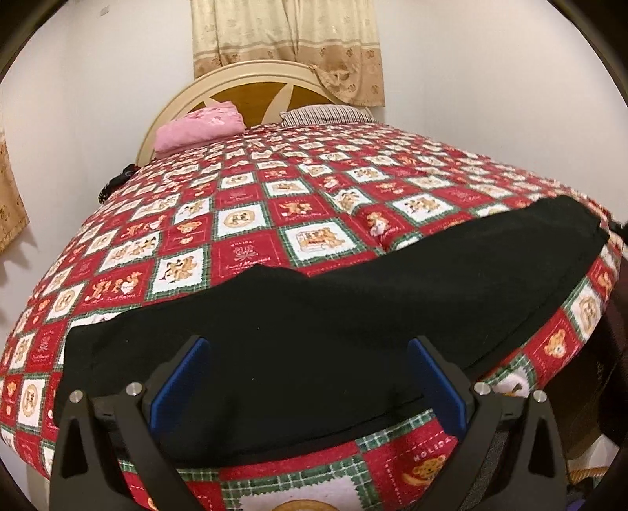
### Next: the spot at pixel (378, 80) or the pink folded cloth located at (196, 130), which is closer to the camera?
the pink folded cloth located at (196, 130)

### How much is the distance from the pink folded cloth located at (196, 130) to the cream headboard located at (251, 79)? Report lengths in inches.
24.6 inches

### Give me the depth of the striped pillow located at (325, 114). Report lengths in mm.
1346 millimetres

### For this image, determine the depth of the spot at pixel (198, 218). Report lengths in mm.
383 millimetres

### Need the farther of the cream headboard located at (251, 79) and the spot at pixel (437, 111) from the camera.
the spot at pixel (437, 111)

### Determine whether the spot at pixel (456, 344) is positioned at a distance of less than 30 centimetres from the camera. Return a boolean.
true

